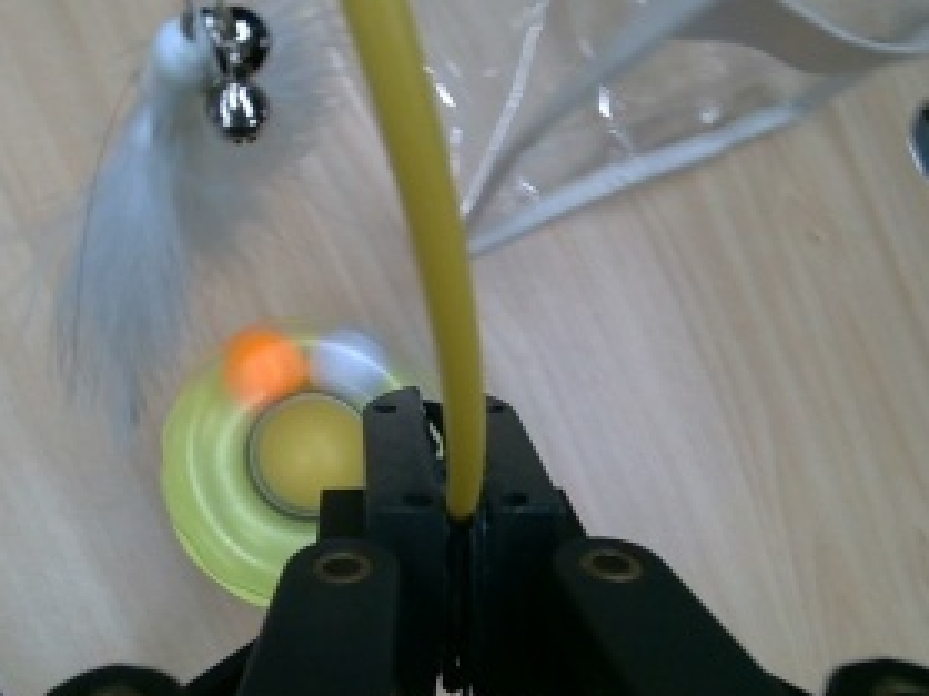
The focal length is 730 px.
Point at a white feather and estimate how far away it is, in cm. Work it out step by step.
Location: (178, 188)
Edges: (104, 158), (249, 225)
Apparent size = sqrt((249 - 104)**2 + (225 - 158)**2) = 160 px
Actual size ~ 6.4 cm
Depth = focal length * actual size / apparent size = 730 * 6.4 / 160 = 29.2 cm
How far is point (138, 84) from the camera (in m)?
0.295
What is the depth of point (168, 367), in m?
0.295
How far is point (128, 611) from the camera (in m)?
0.292
